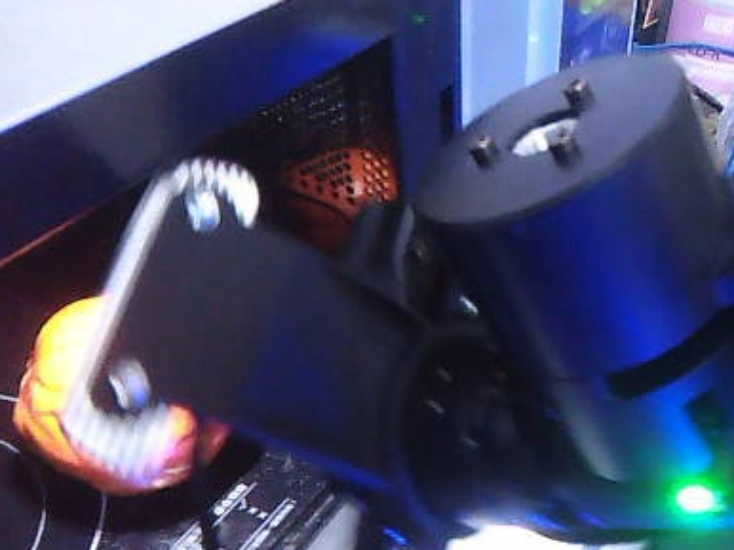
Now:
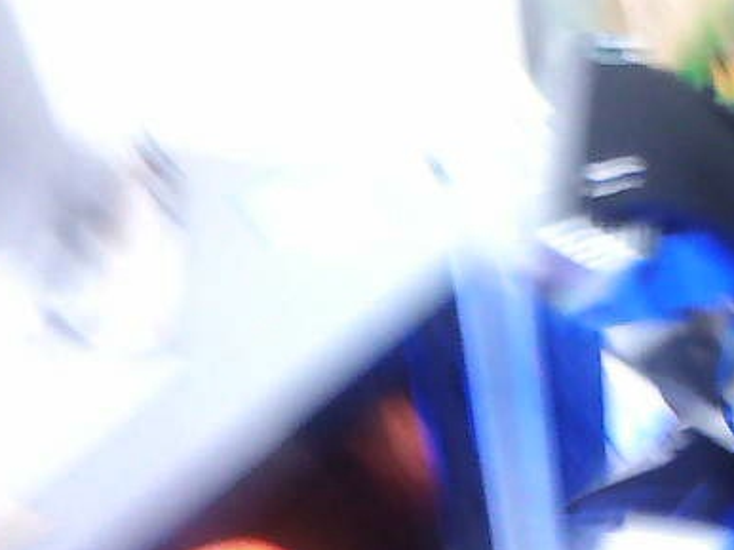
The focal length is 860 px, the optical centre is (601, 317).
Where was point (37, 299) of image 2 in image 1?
out of view
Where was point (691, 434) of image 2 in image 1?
moved
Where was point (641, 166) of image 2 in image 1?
moved
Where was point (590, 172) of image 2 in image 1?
moved
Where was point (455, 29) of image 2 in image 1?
out of view
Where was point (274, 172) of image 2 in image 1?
out of view
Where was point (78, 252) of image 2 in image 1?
out of view
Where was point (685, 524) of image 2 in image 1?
moved
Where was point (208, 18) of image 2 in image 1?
out of view
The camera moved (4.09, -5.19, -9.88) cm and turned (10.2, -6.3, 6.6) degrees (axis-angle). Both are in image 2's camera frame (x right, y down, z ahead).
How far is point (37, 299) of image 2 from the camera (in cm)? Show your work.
Match in image 1: out of view, so can't triangulate
Estimated depth ~ 36.8 cm
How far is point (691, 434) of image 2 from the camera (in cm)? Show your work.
Match in image 1: it moved, so can't triangulate
Estimated depth ~ 21.7 cm
